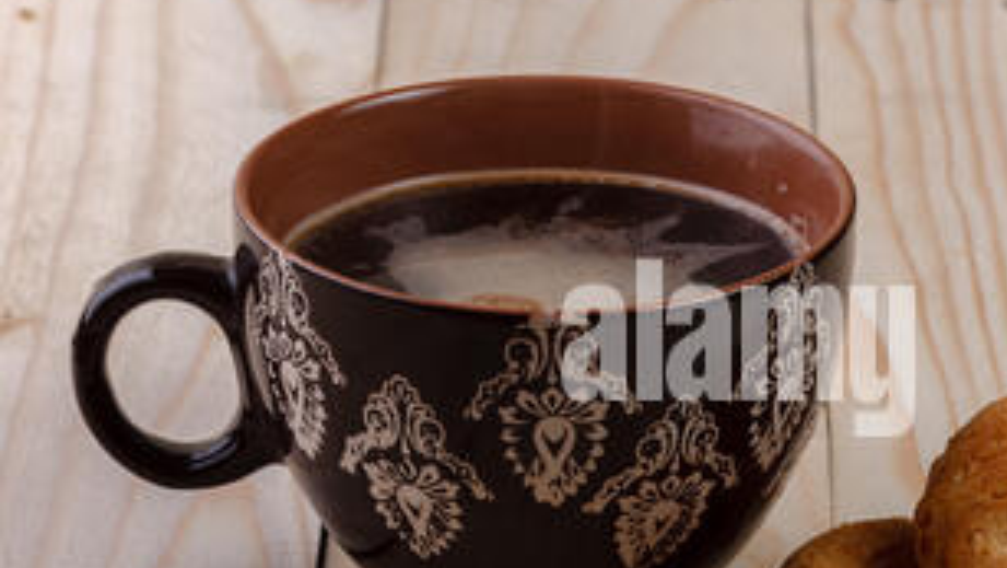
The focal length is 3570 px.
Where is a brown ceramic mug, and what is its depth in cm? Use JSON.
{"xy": [473, 372], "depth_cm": 62.6}
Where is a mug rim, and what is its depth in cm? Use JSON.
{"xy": [549, 83], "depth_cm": 70.1}
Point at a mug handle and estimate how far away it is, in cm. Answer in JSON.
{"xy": [103, 402], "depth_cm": 67.9}
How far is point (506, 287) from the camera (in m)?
0.670
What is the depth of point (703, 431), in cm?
64.4
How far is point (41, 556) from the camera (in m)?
0.710
